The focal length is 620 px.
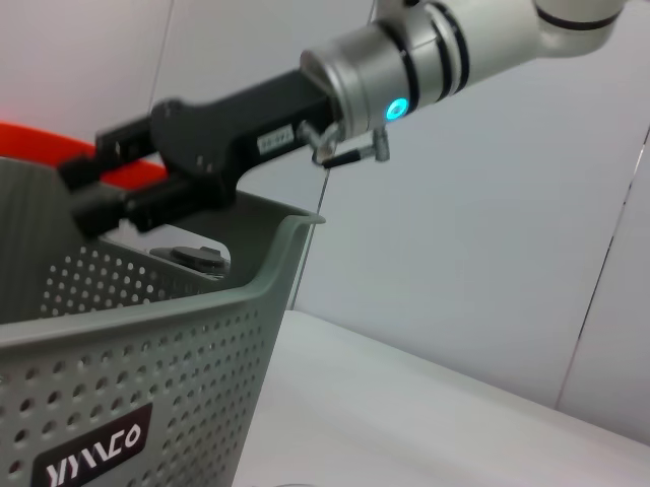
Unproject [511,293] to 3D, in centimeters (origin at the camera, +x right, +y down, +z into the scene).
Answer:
(25.6, 6.2, 82.7)

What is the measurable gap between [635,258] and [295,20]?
508 mm

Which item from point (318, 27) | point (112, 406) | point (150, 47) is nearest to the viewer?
point (112, 406)

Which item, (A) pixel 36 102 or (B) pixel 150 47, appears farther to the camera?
(B) pixel 150 47

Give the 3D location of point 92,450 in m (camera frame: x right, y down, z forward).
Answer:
(-0.080, 0.073, 0.222)

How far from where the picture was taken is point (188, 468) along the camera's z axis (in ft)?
0.981

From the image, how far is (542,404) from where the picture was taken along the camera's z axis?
82.0cm

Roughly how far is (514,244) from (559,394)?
0.671ft

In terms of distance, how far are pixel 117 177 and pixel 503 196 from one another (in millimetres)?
542

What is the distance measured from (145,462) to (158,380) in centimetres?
3.7

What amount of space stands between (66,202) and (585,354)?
65.6 centimetres

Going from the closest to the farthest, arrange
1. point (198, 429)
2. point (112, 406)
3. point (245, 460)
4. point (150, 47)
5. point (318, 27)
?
1. point (112, 406)
2. point (198, 429)
3. point (245, 460)
4. point (150, 47)
5. point (318, 27)

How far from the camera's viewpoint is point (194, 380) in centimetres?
27.7

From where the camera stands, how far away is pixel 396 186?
865 mm

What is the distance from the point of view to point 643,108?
0.763m

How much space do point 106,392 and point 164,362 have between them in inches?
1.22

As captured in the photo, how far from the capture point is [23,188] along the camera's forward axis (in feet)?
1.451

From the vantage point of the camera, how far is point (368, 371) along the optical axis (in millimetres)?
724

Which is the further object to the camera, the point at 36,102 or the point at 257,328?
the point at 36,102

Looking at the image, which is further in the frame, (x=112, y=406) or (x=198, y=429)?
(x=198, y=429)

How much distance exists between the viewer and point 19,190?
1.448ft

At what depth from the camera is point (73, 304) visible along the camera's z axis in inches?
17.66

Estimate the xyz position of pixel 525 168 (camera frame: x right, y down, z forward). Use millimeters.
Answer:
(269, -102, 810)
